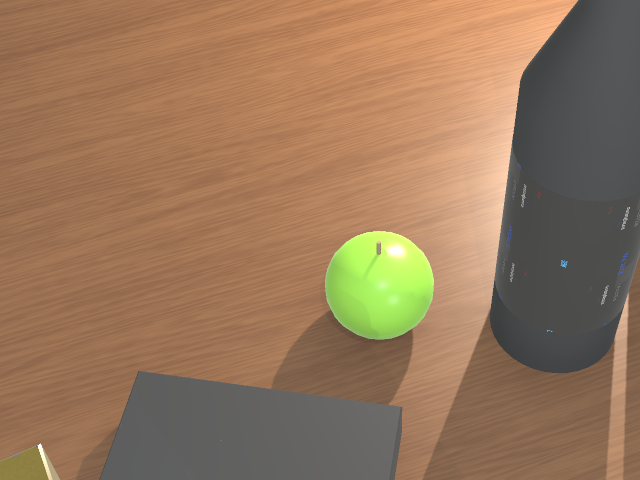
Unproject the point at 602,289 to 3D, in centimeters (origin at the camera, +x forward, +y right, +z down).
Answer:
(53.1, 15.0, 2.6)

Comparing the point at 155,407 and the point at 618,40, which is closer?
the point at 618,40

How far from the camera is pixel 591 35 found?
43.2 centimetres

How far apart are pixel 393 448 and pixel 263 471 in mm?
70

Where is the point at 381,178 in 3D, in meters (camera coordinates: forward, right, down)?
(0.701, 0.043, -0.043)

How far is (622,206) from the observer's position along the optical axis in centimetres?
48.1

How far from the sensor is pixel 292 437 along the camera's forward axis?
0.54 metres

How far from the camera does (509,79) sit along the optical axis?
2.496ft

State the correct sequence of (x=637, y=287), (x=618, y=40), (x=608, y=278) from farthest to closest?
(x=637, y=287)
(x=608, y=278)
(x=618, y=40)

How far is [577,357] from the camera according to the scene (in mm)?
579

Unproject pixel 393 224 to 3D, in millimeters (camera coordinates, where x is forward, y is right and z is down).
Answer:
(673, 49, -10)

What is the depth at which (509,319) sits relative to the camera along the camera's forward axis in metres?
0.58

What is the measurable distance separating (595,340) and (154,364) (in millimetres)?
262

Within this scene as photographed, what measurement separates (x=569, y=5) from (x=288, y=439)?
0.46m

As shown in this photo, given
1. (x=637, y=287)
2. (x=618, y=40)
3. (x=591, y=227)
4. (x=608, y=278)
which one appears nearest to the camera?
(x=618, y=40)

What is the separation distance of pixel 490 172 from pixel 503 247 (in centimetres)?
15.7

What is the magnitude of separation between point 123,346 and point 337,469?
0.559ft

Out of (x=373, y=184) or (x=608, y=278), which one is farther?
(x=373, y=184)

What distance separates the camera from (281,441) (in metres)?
0.54

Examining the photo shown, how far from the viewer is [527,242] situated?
0.52m

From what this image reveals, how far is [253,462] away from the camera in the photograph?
1.739 feet

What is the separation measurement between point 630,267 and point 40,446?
365 millimetres
